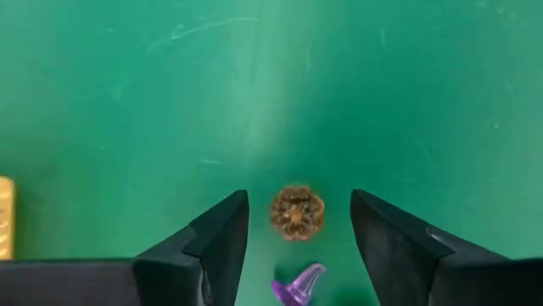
I'm trying to figure out if the surface at x=380, y=255 or the surface at x=215, y=58 is closer to the camera. Which? the surface at x=380, y=255
The surface at x=344, y=189: less than 20 centimetres from camera? yes
Give me the range from the camera to the surface at x=502, y=165. Measure in cm. 11.0 centimetres
The surface at x=215, y=58 and the surface at x=355, y=81: distance? Measure in cm. 5.9 centimetres
Report the depth value at the surface at x=516, y=82. Measure in cm. 10.6 centimetres
